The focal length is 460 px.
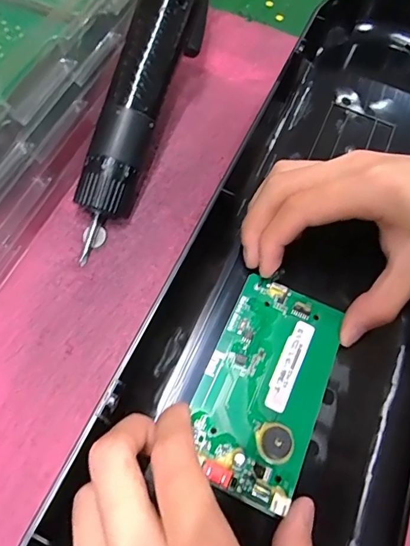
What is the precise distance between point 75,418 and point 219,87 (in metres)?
0.24

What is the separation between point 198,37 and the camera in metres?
0.29

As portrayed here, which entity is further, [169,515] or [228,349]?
[228,349]

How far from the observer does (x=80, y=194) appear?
0.27 metres

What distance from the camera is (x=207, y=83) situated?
0.33m

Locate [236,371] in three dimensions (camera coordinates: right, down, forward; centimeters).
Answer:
(1.7, 5.1, 24.7)

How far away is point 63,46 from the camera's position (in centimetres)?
24.7

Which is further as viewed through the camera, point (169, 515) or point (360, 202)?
point (360, 202)

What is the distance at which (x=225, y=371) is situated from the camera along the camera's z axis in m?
0.25

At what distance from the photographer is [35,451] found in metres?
0.24

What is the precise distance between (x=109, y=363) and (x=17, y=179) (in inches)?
4.54

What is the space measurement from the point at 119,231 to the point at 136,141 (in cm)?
5.6

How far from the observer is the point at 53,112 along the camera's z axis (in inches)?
10.53

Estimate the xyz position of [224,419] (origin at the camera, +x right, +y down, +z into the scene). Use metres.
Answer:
(0.010, 0.071, 0.238)

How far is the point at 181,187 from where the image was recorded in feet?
0.99

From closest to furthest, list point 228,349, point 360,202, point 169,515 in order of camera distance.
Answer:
point 169,515
point 360,202
point 228,349

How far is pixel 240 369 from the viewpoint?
0.25 meters

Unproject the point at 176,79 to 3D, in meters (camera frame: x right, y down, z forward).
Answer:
(-0.022, -0.147, 0.340)

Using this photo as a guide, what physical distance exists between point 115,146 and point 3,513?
0.19m

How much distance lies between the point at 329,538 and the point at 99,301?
0.30m

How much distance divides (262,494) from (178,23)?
25.9 centimetres

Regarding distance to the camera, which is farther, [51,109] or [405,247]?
[51,109]

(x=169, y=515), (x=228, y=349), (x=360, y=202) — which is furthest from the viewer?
(x=228, y=349)
